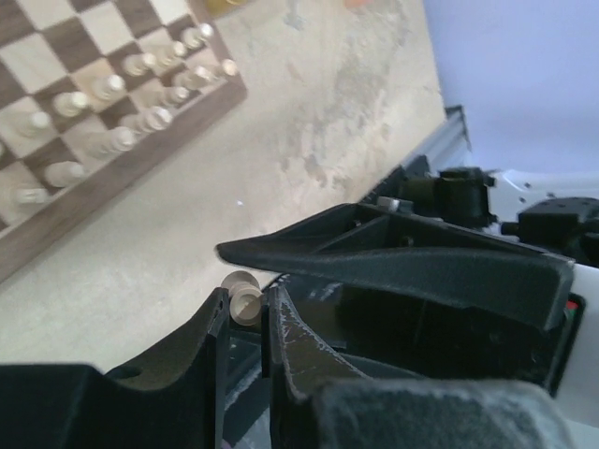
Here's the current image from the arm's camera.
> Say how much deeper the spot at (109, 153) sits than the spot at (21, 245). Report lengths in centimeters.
About 4 cm.
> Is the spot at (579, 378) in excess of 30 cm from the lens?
No.
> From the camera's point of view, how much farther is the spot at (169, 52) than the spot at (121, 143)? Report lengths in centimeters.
About 7 cm.
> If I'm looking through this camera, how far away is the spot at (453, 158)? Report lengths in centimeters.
About 80 cm.
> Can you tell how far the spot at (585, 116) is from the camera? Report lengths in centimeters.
About 71 cm.
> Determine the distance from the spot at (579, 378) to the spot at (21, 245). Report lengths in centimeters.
About 30 cm.
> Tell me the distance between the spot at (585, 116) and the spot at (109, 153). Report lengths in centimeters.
About 77 cm.
